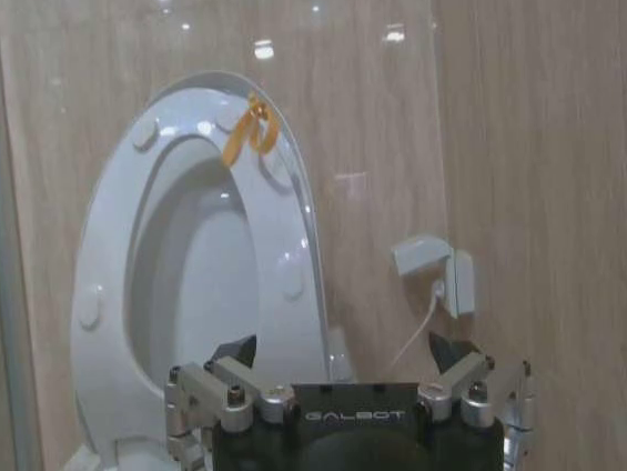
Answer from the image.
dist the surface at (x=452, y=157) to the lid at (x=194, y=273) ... 23.7 in
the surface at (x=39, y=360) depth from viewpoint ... 35.5 in
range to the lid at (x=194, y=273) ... 24.4 in
